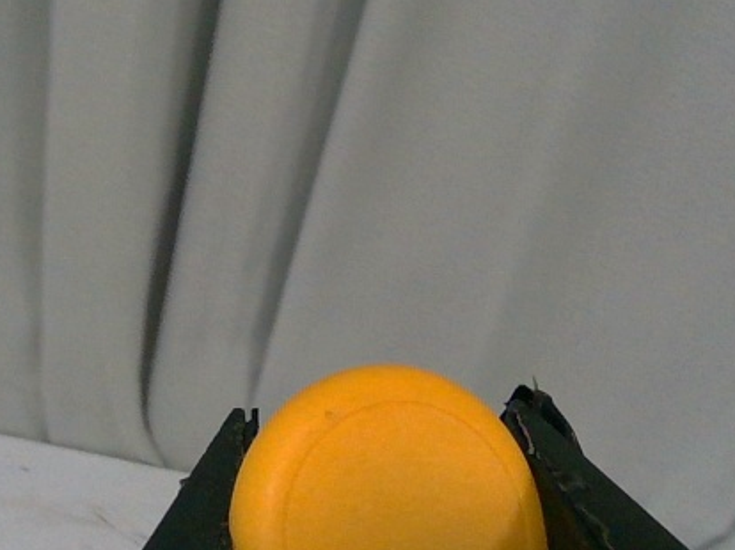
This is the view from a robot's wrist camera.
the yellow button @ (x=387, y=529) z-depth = 7.5 cm
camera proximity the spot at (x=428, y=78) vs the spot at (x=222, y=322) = The spot at (x=428, y=78)
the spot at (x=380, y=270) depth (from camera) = 41.2 cm
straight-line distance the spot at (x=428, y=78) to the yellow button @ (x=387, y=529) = 31.5 cm
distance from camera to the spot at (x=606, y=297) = 42.2 cm
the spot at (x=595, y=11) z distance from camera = 35.0 cm
